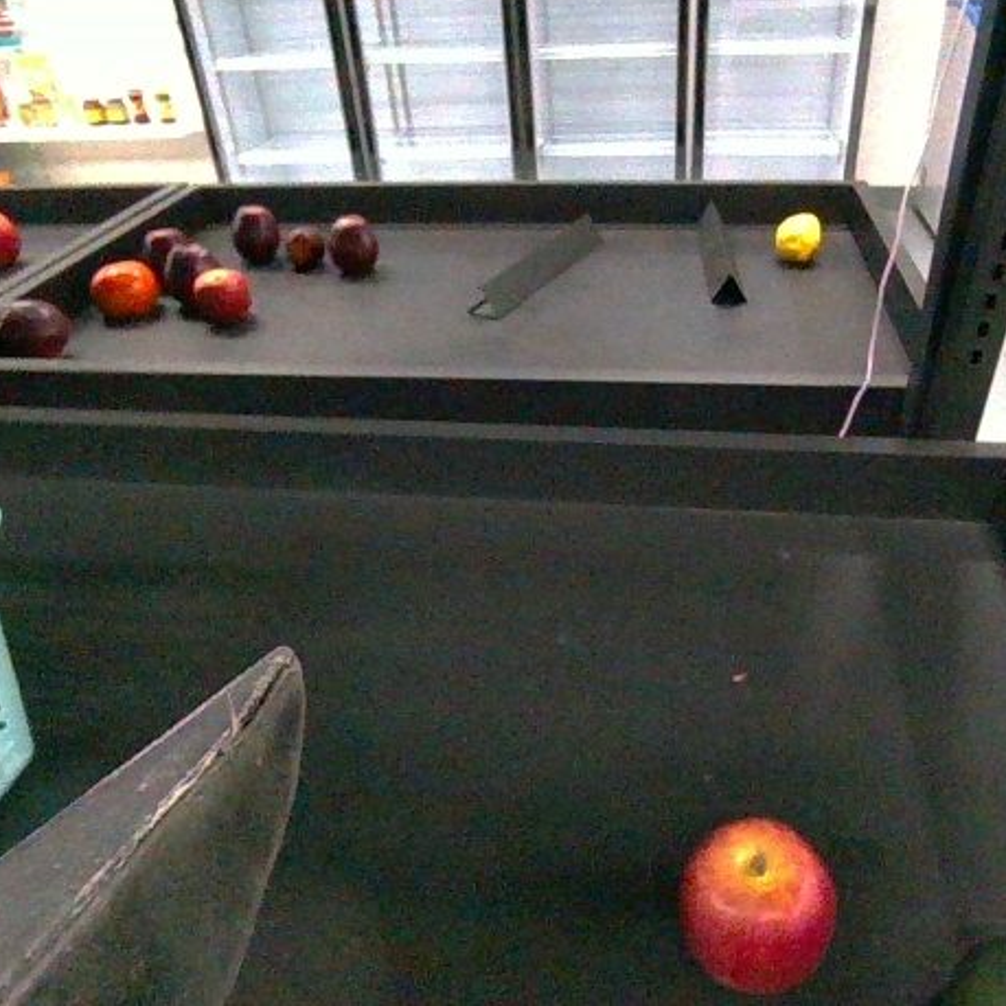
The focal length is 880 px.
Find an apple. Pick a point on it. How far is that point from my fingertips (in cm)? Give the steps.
Where the fingertips would meet: pixel (658, 686), depth ~ 10.0 cm
Apple: pixel (759, 904), depth ~ 42.6 cm
Ahead = object depth - fingertip depth = 42.6 - 10.0 = 32.6 cm
Right of the fingertips ~ 7.5 cm
Down from the fingertips ~ 18.1 cm
Distance = sqrt(ahead**2 + right**2 + down**2) = sqrt(32.6**2 + 7.5**2 + 18.1**2) = 38.0 cm
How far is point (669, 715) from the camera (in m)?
0.611
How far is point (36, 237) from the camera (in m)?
1.558
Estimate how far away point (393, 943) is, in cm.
47.9
